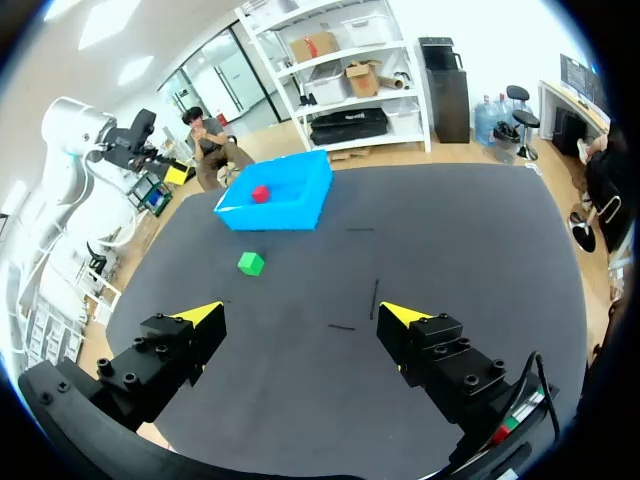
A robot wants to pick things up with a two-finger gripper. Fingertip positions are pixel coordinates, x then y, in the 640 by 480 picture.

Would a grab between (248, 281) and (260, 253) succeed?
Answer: Yes

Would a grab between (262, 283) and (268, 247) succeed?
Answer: No

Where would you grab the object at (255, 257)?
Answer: [[237, 279], [271, 253]]

